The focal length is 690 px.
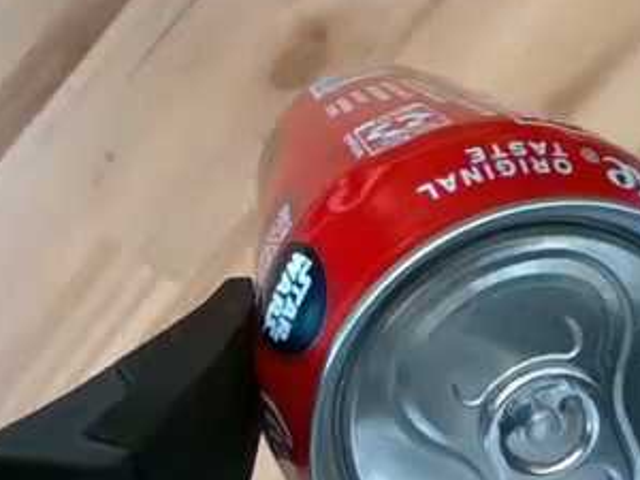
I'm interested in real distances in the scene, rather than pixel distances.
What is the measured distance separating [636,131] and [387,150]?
28.6cm

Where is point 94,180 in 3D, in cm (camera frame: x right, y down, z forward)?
(-9.1, -2.5, 29.3)

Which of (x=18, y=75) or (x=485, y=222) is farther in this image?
(x=18, y=75)

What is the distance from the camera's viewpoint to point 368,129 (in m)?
0.093

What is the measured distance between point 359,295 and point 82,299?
259 millimetres

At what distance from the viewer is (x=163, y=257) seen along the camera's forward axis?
30.7 cm

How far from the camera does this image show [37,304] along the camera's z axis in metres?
0.306

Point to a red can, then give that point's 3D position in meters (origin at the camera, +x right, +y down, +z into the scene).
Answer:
(491,336), at (0.019, 0.010, 0.075)

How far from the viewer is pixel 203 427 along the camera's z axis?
7.1cm

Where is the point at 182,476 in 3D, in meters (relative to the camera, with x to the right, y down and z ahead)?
(-0.012, 0.022, 0.067)

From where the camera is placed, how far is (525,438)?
0.078m

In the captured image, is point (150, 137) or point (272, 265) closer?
point (272, 265)

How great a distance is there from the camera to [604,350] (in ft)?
0.250

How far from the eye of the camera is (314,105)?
0.127m

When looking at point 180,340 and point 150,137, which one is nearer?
point 180,340

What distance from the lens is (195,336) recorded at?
0.285 ft

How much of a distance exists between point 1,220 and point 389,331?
0.844 feet

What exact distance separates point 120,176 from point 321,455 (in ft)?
0.774
